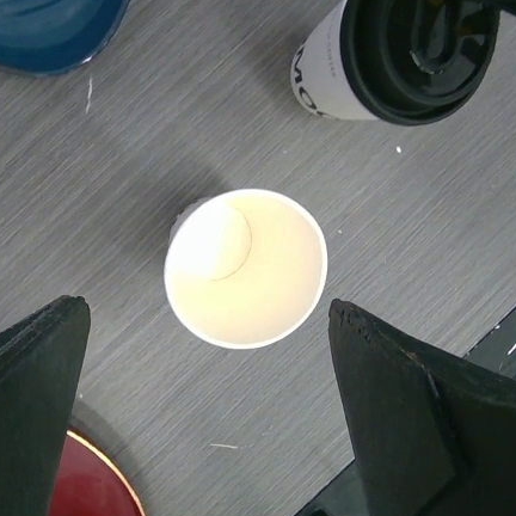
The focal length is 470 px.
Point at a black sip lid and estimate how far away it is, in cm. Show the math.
Pixel: (416, 43)
Edges: (349, 2), (475, 88)
Span in the image = √((475 - 349)² + (88 - 2)²) = 153 px
True span ≈ 7.7 cm
Depth = focal length × true span / span in the image = 470 × 7.7 / 153 = 23.7 cm
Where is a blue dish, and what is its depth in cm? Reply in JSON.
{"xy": [29, 16], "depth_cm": 29.2}
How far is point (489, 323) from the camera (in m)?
0.422
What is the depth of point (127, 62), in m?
0.322
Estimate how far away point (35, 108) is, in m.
0.315
